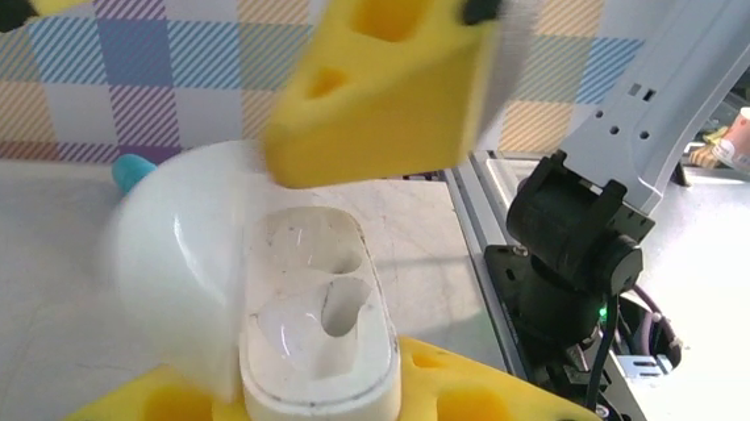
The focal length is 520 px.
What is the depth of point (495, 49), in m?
0.07
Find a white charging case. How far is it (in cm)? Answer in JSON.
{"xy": [317, 344], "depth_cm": 6.3}
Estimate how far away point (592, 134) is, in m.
0.35
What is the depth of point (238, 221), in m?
0.08
